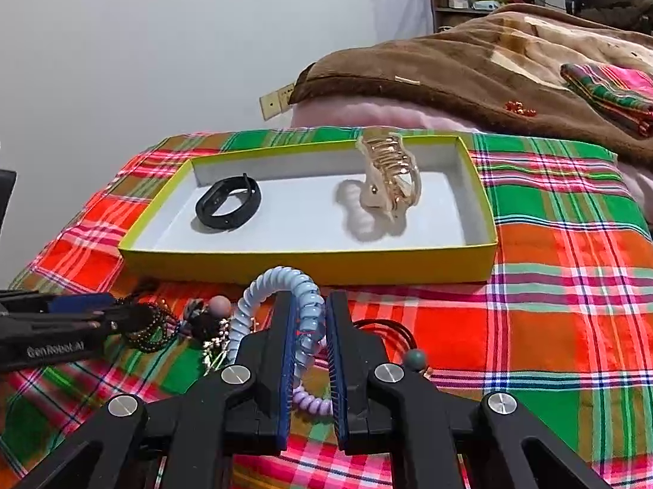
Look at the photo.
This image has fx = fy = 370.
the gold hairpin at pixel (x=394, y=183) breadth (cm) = 4
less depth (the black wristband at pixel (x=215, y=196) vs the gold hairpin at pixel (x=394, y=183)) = gold hairpin
